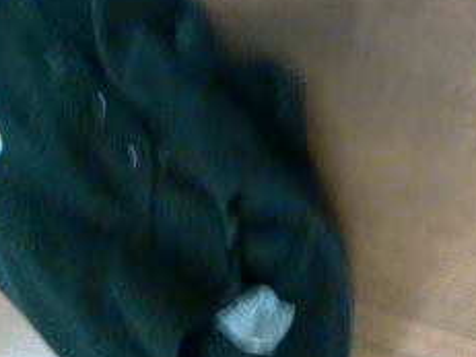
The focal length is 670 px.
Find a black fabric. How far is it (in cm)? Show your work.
Pixel: (149, 205)
Edge pixels: (18, 308), (222, 54)
Size in the image = √((222 - 18)² + (308 - 54)²) = 326 px
Physical size ≈ 17.4 cm
Distance from the camera = focal length × physical size / size in the image = 670 × 17.4 / 326 = 35.8 cm
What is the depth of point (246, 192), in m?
0.30
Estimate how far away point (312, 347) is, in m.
0.30
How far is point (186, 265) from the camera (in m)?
0.32
